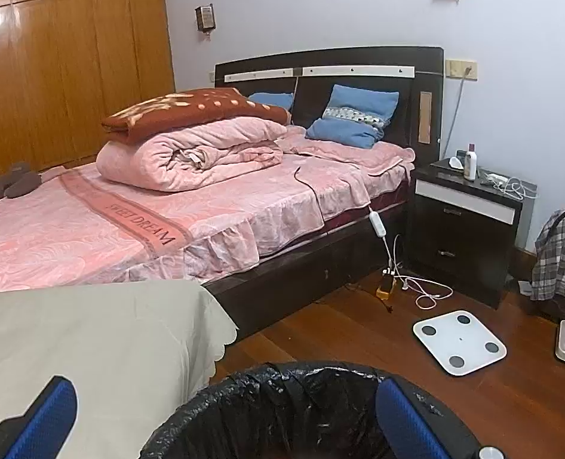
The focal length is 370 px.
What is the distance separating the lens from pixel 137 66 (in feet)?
10.336

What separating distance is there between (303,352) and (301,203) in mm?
502

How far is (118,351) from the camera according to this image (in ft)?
1.467

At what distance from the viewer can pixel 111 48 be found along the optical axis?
2918 mm

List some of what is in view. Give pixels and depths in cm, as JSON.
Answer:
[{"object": "dark nightstand", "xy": [465, 229], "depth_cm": 134.5}, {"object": "pink bed", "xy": [137, 235], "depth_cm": 98.0}, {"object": "black liner", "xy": [160, 444], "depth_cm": 27.4}, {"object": "beige cloth", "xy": [83, 342], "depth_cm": 46.0}, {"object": "white scale", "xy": [459, 342], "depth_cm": 112.8}]

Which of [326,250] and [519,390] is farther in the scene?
[326,250]

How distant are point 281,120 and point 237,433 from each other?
139.6 centimetres

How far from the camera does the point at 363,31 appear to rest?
1.803 m

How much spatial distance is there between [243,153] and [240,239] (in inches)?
20.16

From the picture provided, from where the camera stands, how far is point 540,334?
3.738 ft

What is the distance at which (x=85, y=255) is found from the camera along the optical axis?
34.52 inches

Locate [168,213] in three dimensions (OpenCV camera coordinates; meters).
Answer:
(-0.357, -0.054, 1.114)

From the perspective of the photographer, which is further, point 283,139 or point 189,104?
point 283,139

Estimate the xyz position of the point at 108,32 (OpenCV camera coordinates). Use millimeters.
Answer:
(-1539, -1953, 2845)

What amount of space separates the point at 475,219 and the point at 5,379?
1495 mm

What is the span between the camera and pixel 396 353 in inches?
44.28

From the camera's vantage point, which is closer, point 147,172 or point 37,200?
point 147,172

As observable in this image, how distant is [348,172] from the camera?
1.486m
